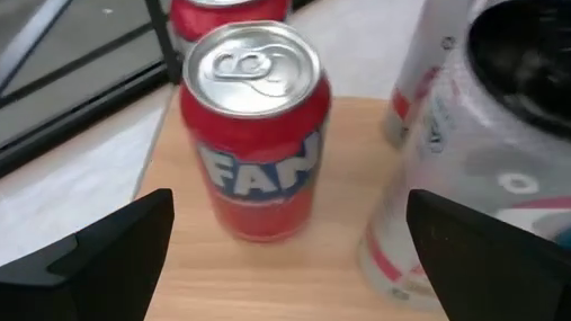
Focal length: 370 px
how wide the red can @ 255,87 is? Use centimetres.
Approximately 5.4cm.

The red can @ 255,87 is how far from the camera? Use centimetres.
Estimated at 13.9cm.

